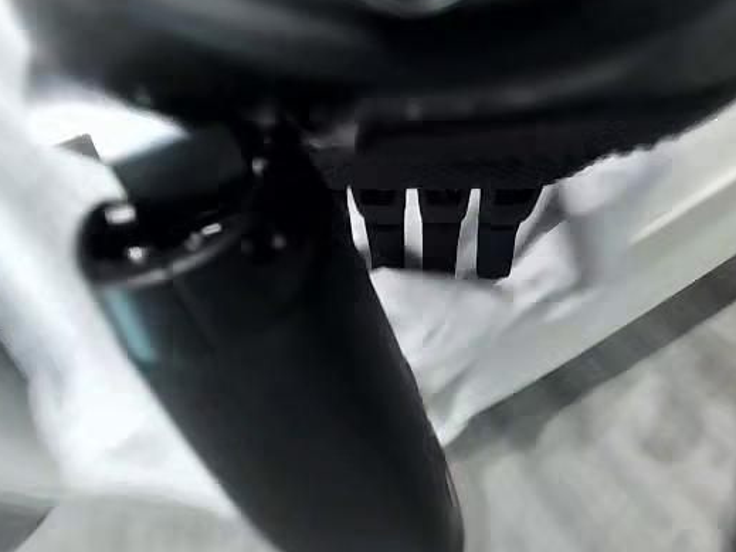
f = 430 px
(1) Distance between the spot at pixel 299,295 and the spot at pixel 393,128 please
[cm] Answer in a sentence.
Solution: Measured point to point, the spot at pixel 299,295 and the spot at pixel 393,128 are 3.0 centimeters apart.
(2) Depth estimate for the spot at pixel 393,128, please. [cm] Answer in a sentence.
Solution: Looking through the camera, the spot at pixel 393,128 is about 6.7 centimeters away.
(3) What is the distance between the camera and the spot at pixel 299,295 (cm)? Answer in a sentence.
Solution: The camera sees the spot at pixel 299,295 at a depth of 6.7 centimeters.
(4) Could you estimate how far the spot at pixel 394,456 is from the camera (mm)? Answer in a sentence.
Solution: The spot at pixel 394,456 sits 89 millimeters from the camera.
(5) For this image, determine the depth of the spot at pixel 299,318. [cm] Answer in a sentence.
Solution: The spot at pixel 299,318 appears at a camera distance of 6.8 centimeters.
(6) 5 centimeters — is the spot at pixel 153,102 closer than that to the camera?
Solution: No
